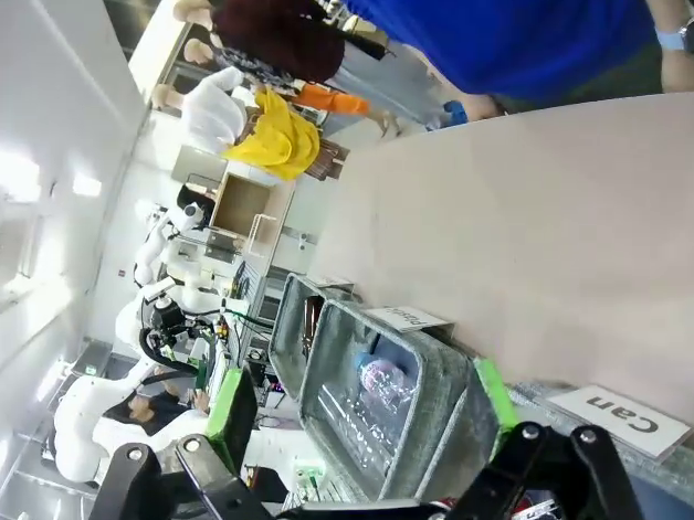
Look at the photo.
### what is distance of the surface at (x=224, y=13) to the camera
1) 3.37 m
2) 1.59 m
2) 1.59 m

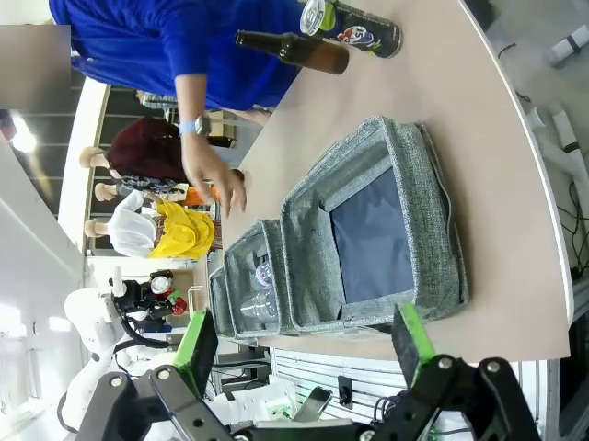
### what is distance of the surface at (x=357, y=241) to the camera
1) 0.99 m
2) 0.49 m
3) 0.70 m
2) 0.49 m

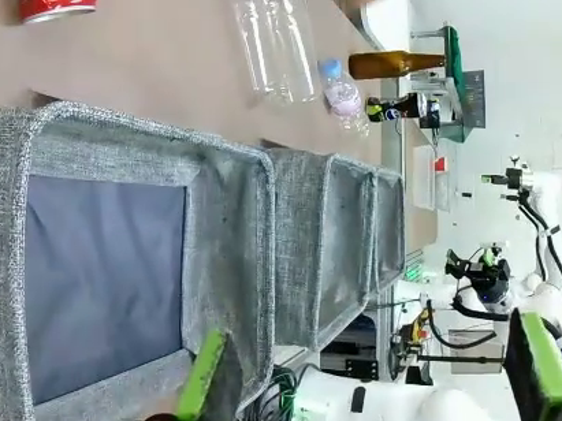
### what is distance of the surface at (x=484, y=45) to the camera
1) 1.14 m
2) 1.99 m
3) 0.65 m
4) 3.46 m
4) 3.46 m

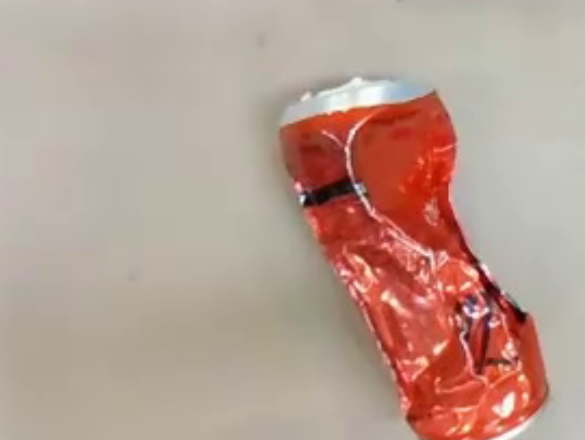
### what is distance of the surface at (x=144, y=438) to the camera
1) 0.29 m
2) 0.13 m
1) 0.29 m

